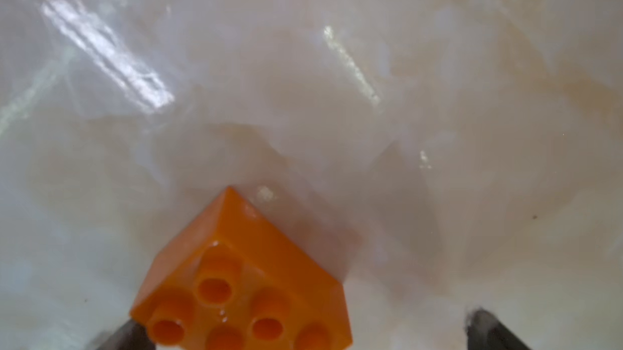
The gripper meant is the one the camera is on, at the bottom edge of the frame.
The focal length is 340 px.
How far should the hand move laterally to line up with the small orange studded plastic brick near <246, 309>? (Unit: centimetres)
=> Left by 1.5cm.
